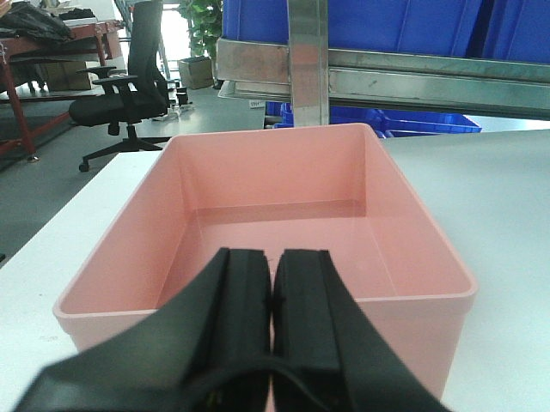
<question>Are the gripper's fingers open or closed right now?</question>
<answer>The gripper looks closed, with its two fingers side by side and almost touching.</answer>
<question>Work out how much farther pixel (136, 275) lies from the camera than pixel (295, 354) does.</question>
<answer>27.2 cm</answer>
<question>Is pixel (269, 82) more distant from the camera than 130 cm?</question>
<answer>no</answer>
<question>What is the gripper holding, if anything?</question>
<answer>Nothing that can be seen.</answer>
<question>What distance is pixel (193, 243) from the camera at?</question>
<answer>47.0 cm</answer>
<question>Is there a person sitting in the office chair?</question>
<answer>No, it's empty.</answer>
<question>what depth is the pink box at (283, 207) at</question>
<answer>52.9 cm</answer>
